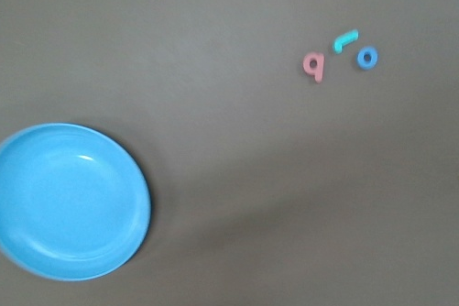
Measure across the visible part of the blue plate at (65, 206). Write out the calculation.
Physical span ≈ 19.7 cm
Edge pixels: (64, 124), (64, 279)
Span in the image = 279 − 124 = 155 px
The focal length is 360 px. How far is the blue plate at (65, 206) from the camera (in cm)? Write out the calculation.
Distance = focal length × physical span ÷ span in the image = 360 × 19.7 ÷ 155 = 45.8 cm
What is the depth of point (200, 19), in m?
0.414
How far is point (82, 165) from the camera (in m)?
0.436
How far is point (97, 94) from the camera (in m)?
0.424
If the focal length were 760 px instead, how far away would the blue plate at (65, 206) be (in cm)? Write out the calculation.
Distance = focal length × physical span ÷ span in the image = 760 × 19.7 ÷ 155 = 96.6 cm
